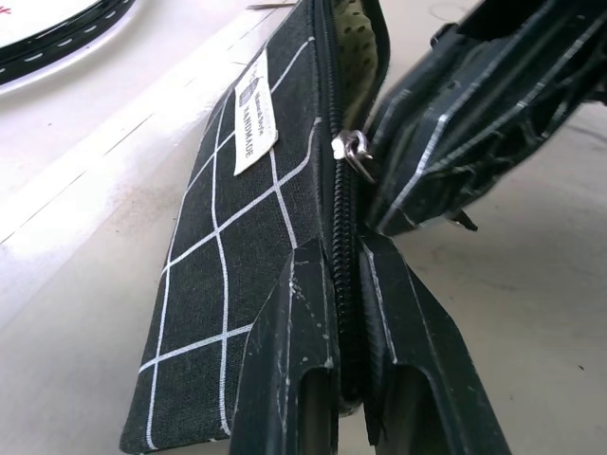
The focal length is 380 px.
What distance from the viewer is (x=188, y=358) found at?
125mm

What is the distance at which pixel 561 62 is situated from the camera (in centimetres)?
7.2

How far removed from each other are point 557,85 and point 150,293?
0.537 feet

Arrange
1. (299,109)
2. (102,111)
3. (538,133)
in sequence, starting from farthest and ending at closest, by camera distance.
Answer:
1. (102,111)
2. (299,109)
3. (538,133)

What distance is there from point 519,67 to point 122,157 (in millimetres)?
217

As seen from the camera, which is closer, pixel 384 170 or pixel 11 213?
pixel 384 170

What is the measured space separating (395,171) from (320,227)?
21 mm

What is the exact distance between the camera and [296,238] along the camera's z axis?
0.336 ft

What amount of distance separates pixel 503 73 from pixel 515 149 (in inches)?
0.64

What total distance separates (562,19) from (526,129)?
0.02 metres

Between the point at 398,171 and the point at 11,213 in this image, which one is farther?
the point at 11,213

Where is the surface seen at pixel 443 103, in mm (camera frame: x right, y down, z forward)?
(29, -26, 78)

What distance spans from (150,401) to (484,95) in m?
0.14

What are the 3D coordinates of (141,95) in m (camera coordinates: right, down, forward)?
(-0.116, -0.096, 0.268)

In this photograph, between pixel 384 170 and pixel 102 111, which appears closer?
pixel 384 170

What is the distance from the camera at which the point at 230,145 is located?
161mm

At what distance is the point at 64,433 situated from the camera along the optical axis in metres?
0.13

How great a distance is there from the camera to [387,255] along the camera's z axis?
0.08 meters

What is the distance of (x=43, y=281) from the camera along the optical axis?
17.1 cm

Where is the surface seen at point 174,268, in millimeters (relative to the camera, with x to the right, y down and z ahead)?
(-56, 17, 162)

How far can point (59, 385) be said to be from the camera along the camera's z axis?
0.14 meters

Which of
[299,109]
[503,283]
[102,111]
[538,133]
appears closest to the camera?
[538,133]

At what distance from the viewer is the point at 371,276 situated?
71 mm
